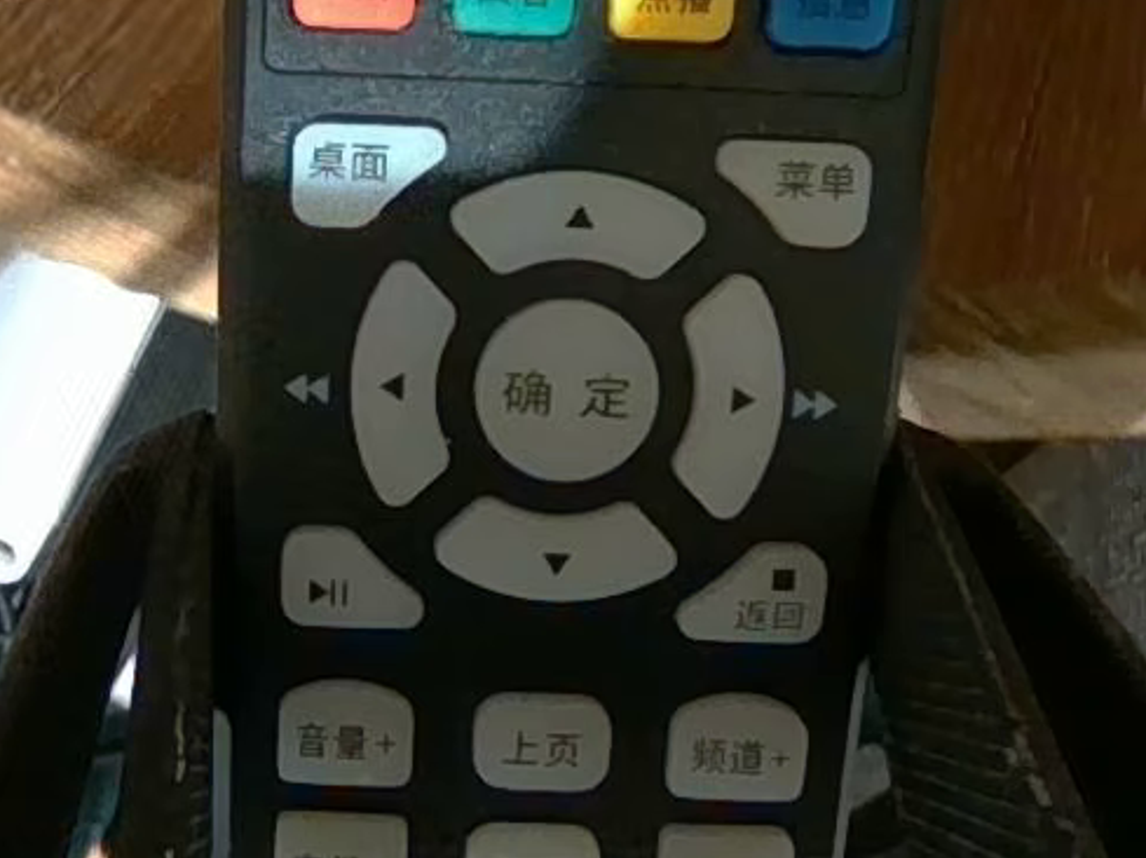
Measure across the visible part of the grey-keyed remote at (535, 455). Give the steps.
Physical size ≈ 4.5 cm
Endpoints: (218, 441), (878, 471)
Size in the image = sqrt((878 - 218)^2 + (471 - 441)^2) = 661 px
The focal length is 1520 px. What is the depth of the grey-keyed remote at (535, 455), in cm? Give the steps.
Depth = focal length * physical size / size in the image = 1520 * 4.5 / 661 = 10.3 cm
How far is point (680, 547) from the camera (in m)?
0.10
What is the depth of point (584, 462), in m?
0.10
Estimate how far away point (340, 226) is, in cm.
10.0
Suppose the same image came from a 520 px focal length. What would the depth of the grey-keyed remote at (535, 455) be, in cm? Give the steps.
Depth = focal length * physical size / size in the image = 520 * 4.5 / 661 = 3.5 cm
